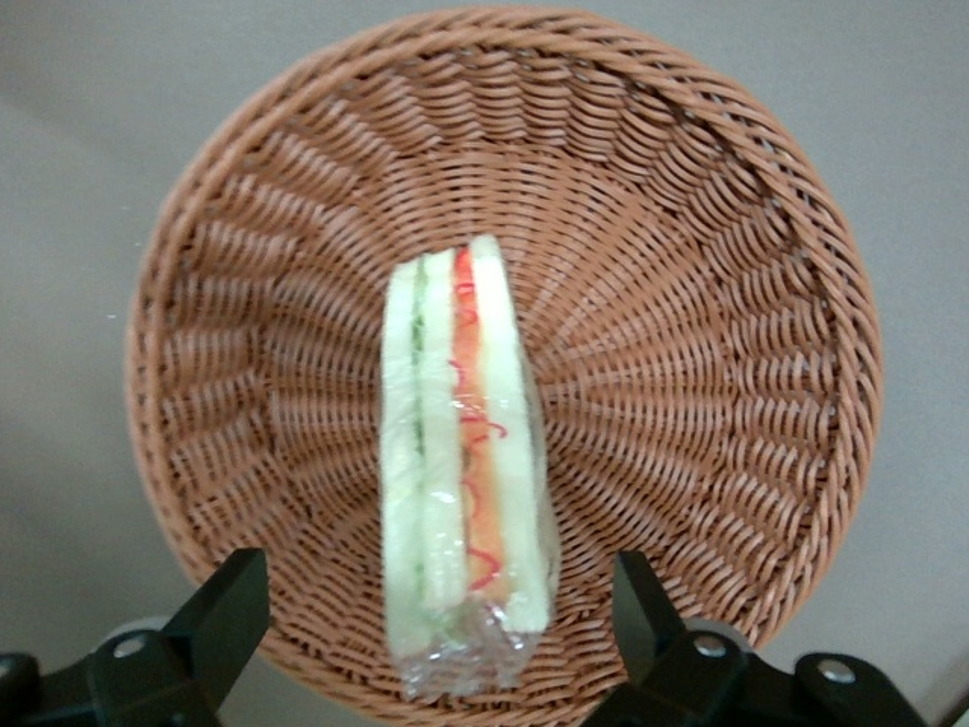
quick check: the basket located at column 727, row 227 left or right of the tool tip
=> right
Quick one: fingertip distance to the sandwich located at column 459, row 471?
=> 2.9 centimetres
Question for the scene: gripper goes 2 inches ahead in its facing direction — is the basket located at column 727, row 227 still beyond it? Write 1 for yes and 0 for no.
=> 1
